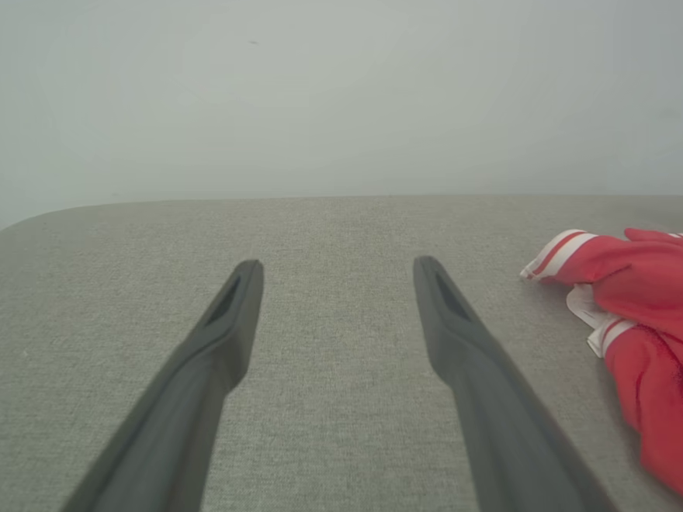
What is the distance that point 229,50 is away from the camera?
534 millimetres

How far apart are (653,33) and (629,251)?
1.749ft

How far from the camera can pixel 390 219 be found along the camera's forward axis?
0.394 metres

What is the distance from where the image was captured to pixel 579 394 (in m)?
0.212

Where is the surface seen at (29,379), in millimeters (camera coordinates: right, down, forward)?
(-191, 76, 235)

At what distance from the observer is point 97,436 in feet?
0.666

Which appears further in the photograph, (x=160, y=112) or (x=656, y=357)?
(x=160, y=112)

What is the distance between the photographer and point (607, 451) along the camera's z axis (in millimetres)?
186

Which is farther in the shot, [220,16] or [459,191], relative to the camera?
[459,191]

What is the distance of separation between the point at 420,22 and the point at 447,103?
122 millimetres

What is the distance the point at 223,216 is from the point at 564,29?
0.542 m

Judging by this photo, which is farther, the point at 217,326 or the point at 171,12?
the point at 171,12

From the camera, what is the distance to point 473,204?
1.408ft

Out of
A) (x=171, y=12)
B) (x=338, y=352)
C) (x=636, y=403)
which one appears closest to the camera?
(x=636, y=403)

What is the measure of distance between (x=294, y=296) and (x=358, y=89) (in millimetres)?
398

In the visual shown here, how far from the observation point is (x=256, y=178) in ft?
2.101

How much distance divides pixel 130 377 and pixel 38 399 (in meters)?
0.052

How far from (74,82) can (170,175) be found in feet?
0.610

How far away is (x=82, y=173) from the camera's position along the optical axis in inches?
25.08

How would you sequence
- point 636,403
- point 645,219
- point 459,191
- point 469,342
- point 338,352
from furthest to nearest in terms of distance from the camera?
1. point 459,191
2. point 645,219
3. point 338,352
4. point 636,403
5. point 469,342

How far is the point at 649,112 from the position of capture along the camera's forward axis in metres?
0.576

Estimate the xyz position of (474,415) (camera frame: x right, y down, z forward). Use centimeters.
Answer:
(2.4, 2.9, 6.8)

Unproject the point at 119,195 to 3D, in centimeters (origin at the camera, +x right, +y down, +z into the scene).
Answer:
(-38.3, -10.4, 65.9)
